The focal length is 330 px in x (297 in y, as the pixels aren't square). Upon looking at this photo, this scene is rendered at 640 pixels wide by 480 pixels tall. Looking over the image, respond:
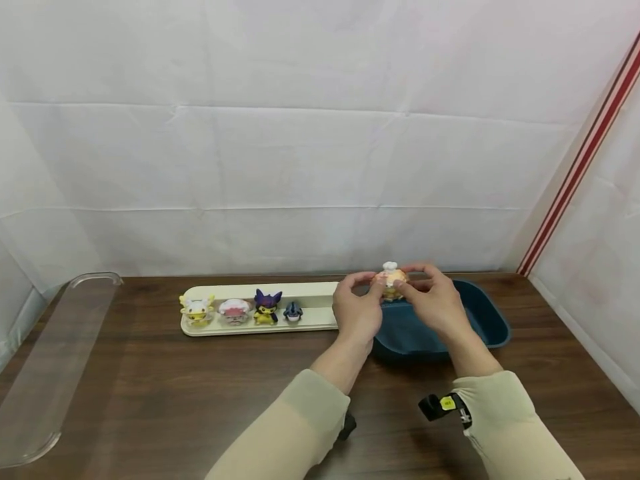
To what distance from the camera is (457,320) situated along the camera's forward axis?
43.0 cm

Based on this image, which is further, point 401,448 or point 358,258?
point 358,258

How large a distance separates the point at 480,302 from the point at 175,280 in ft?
1.985

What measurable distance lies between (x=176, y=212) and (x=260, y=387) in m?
0.362

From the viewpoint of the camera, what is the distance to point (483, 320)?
2.078 ft

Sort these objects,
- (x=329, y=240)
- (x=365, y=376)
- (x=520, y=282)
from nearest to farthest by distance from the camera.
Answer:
1. (x=365, y=376)
2. (x=329, y=240)
3. (x=520, y=282)

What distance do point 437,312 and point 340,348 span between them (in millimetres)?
140

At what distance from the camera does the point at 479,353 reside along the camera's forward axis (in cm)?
40.6

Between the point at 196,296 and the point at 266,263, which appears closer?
the point at 196,296

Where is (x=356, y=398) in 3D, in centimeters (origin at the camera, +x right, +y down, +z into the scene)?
(5.7, 27.7, 52.5)

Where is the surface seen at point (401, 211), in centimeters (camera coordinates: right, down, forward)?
(16.3, -6.3, 67.3)

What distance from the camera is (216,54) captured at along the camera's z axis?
444mm

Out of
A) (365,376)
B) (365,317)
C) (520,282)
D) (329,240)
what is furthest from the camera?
(520,282)

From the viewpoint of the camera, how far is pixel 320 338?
2.001 ft

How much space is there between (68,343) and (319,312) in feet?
1.354

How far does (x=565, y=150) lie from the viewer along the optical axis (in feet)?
2.104

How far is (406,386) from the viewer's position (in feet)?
1.738

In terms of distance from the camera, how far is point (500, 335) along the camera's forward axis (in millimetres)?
594

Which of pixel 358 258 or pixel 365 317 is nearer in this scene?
pixel 365 317

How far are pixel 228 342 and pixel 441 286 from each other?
1.230 ft

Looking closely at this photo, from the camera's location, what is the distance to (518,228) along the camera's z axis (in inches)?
29.28

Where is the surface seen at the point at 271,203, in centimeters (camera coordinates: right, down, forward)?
(-9.1, -7.4, 61.7)

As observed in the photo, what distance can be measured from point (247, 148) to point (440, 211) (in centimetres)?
40.6
